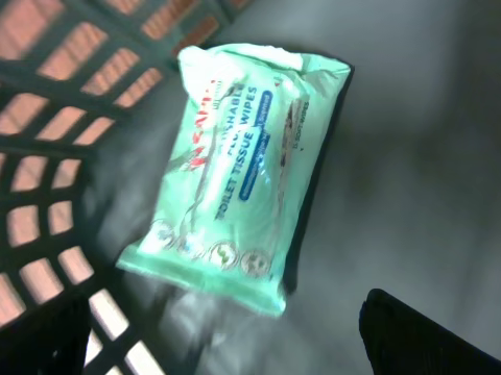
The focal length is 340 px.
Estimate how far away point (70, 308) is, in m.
0.089
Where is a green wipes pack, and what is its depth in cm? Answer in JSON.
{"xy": [261, 89], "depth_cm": 15.0}
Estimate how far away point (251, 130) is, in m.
0.150
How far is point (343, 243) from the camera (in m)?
0.173
